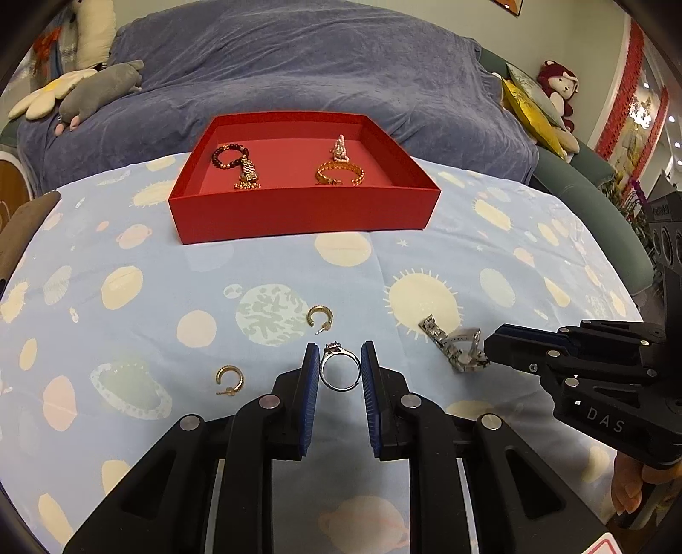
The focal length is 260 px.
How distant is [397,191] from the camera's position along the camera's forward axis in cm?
21.6

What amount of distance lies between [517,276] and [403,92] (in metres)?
0.92

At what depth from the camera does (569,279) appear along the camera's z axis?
0.913 feet

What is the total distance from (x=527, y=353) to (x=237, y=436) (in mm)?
141

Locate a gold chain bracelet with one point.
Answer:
(339,173)

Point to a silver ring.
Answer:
(338, 373)

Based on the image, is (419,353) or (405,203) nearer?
(419,353)

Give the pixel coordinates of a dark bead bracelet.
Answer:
(230, 157)

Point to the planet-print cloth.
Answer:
(426, 264)

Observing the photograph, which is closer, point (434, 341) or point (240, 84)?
point (434, 341)

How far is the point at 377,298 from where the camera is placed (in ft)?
0.66

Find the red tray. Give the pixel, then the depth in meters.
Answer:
(298, 212), 0.211 meters

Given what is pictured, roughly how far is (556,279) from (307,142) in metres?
0.41

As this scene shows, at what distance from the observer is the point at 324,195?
20.3 cm

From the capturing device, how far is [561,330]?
122 mm

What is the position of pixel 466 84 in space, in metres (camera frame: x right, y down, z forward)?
(0.625, -1.024, 0.933)

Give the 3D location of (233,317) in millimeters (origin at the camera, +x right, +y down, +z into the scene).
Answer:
(-74, 21, 169)

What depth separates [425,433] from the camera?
0.208 feet

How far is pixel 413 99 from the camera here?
77.6 centimetres

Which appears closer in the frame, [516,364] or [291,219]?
[516,364]

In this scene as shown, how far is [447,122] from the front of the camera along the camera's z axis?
2.435 ft

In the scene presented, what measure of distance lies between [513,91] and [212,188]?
1571mm
